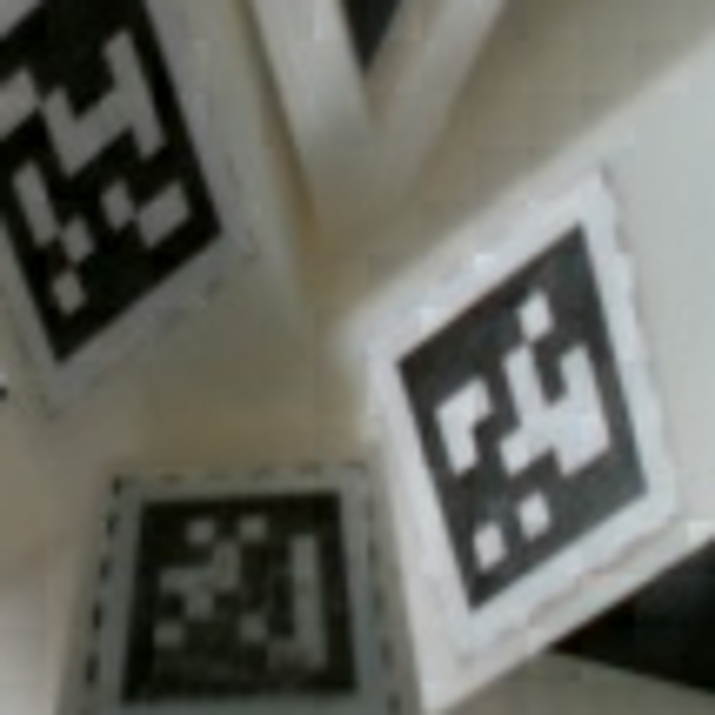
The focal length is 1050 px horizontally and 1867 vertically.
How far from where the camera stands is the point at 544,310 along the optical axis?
11.3 centimetres

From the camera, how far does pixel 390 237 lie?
0.371ft

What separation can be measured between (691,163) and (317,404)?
3.9 centimetres

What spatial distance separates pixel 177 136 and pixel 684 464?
0.192ft

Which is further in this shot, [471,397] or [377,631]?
[471,397]

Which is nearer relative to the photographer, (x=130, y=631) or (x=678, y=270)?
(x=130, y=631)

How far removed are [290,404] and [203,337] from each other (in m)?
0.010

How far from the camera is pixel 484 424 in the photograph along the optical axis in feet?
0.380

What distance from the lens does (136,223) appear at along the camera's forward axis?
10.4cm

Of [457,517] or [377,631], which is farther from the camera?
[457,517]

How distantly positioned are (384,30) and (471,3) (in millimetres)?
95

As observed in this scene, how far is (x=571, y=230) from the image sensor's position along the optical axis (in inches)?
4.37

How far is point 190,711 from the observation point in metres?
0.086

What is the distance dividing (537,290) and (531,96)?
0.012 meters

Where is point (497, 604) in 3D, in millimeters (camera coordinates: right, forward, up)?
(16, 122, -16)

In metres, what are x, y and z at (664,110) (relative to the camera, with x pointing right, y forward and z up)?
(0.030, 0.108, 0.014)

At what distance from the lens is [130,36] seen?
99mm

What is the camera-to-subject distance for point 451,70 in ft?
0.366

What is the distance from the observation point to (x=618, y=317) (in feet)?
0.374

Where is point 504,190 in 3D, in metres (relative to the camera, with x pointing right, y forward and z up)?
(0.015, 0.110, 0.010)
